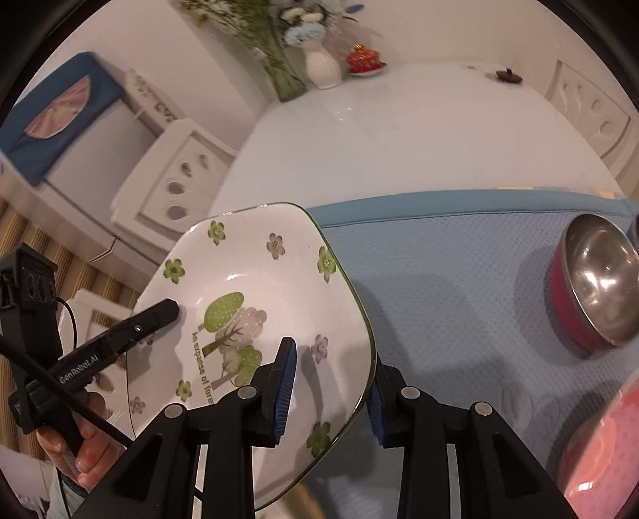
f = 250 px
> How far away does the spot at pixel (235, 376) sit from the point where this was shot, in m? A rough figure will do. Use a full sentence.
In this image, the depth of the spot at pixel (235, 376) is roughly 0.14 meters.
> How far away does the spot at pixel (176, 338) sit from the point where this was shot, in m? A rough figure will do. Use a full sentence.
In this image, the depth of the spot at pixel (176, 338) is roughly 0.17 meters.
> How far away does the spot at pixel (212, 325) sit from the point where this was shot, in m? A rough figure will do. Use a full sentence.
In this image, the depth of the spot at pixel (212, 325) is roughly 0.17 meters.
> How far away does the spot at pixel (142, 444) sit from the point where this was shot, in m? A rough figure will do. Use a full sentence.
In this image, the depth of the spot at pixel (142, 444) is roughly 0.05 meters.
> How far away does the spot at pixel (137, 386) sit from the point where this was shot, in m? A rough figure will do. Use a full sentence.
In this image, the depth of the spot at pixel (137, 386) is roughly 0.14 meters.
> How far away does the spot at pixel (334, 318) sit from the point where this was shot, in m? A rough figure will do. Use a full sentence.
In this image, the depth of the spot at pixel (334, 318) is roughly 0.12 meters.
